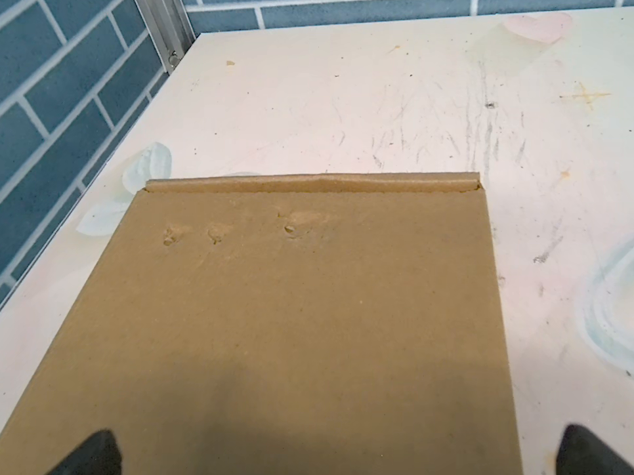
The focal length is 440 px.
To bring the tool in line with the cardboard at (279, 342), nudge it left.
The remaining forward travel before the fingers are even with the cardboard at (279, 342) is 5.3 cm.
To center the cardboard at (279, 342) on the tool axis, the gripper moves 1.7 cm left and 2.4 cm down.
